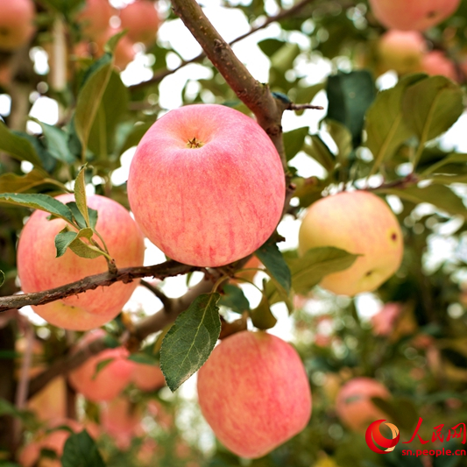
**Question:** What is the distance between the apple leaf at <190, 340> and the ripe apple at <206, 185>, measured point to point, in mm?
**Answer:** 83 millimeters

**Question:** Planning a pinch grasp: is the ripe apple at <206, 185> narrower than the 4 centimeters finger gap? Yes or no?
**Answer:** no

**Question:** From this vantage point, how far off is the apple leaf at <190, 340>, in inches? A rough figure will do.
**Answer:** 15 inches

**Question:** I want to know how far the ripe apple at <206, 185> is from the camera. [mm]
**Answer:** 363 millimeters

